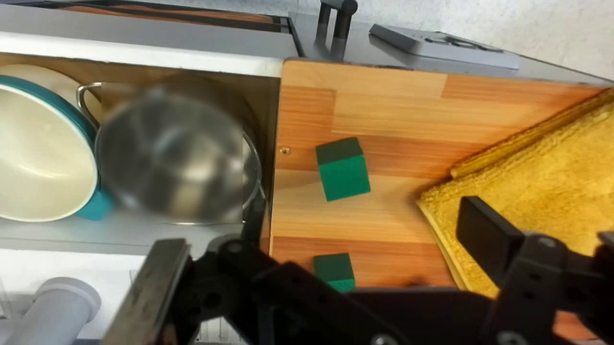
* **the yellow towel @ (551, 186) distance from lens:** 248 millimetres
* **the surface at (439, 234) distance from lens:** 265 millimetres
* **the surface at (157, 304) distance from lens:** 85 millimetres
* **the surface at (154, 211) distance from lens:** 308 millimetres
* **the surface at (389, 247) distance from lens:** 283 millimetres
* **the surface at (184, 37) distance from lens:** 246 millimetres
